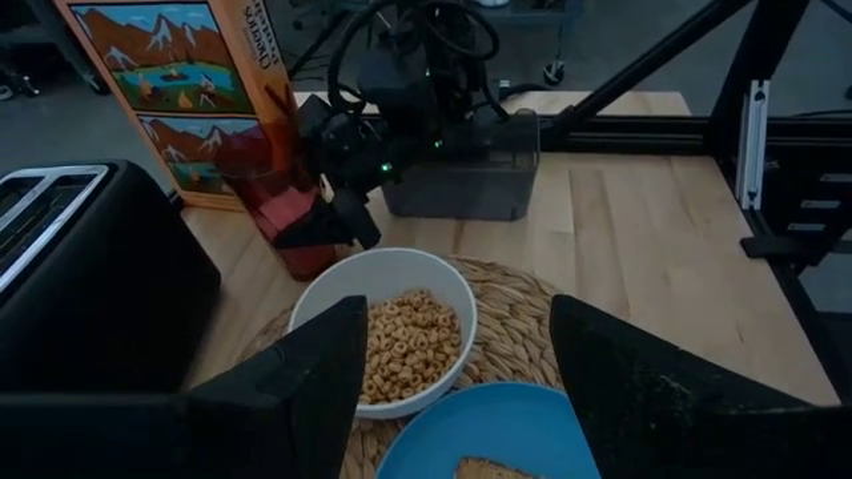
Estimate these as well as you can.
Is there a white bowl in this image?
Yes
